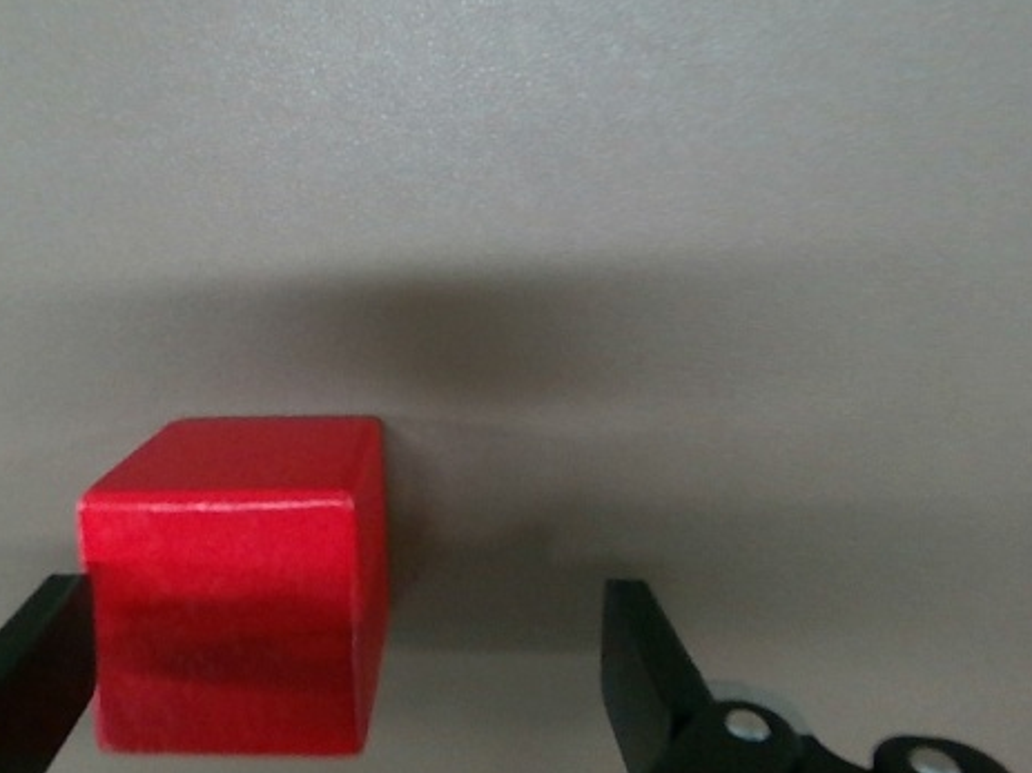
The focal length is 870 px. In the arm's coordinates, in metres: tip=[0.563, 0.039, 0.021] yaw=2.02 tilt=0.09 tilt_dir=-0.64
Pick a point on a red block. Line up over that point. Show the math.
Red block: pixel (241, 589)
Where the gripper would land: (351, 598)
Error right in the image ≈ -0.016 m
Error up in the image ≈ 0.011 m
Image right, in the arm's axes = (cos(yaw), sin(yaw)) = (cos(2.02), sin(2.02)) = (-0.434, 0.901)
Image up, in the arm's axes = (-sin(yaw), cos(yaw)) = (-0.901, -0.434)
Move = error right * image right + error up * image up = -0.016 * (-0.434, 0.901) + 0.011 * (-0.901, -0.434) = (-0.003, -0.019) m
New position = tip + move = (0.563, 0.039) + (-0.003, -0.019) = (0.560, 0.020) m
Length of the move = sqrt((-0.003)^2 + (-0.019)^2) = 0.019 m
Already lined up (within 0.02 m)? 0.019 < 0.02, so yes
